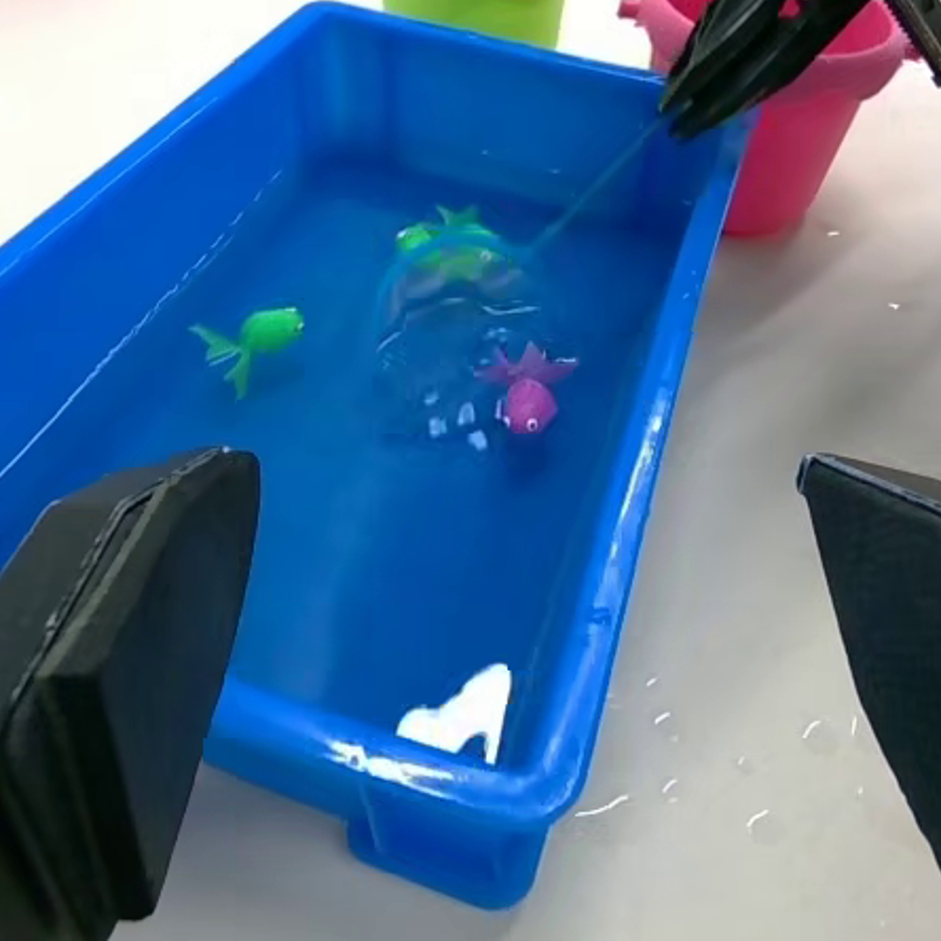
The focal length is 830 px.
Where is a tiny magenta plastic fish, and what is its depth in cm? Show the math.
Pixel: (523, 388)
Edge pixels: (481, 370), (555, 401)
Size in pixels = √((555 - 481)² + (401 - 370)²) = 80 px
Actual size ≈ 2.9 cm
Distance from the camera = focal length · actual size / size in pixels = 830 · 2.9 / 80 = 30.1 cm
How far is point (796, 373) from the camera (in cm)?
32.9
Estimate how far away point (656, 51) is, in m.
0.35
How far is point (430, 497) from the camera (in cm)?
26.0
